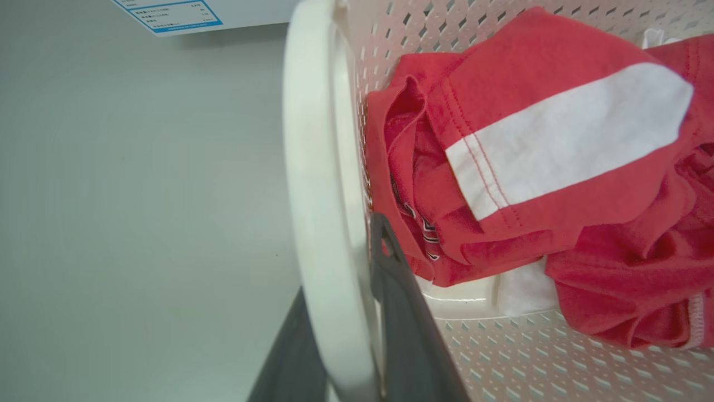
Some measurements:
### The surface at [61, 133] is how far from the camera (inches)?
9.0

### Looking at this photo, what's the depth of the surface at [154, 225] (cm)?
23.1

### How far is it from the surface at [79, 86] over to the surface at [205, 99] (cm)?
11.6

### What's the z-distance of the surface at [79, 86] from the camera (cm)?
22.7

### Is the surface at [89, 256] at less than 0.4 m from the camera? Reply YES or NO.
YES

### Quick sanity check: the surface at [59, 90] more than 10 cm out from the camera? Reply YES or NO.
YES

